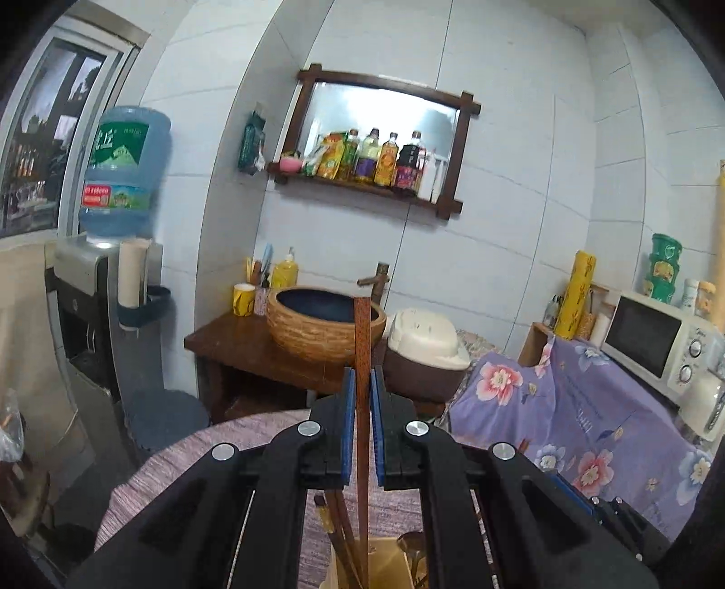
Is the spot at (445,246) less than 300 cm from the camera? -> Yes
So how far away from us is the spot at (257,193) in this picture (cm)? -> 97.9
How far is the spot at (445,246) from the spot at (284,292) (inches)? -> 25.2
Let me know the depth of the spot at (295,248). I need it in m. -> 1.093
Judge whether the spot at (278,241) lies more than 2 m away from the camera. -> No
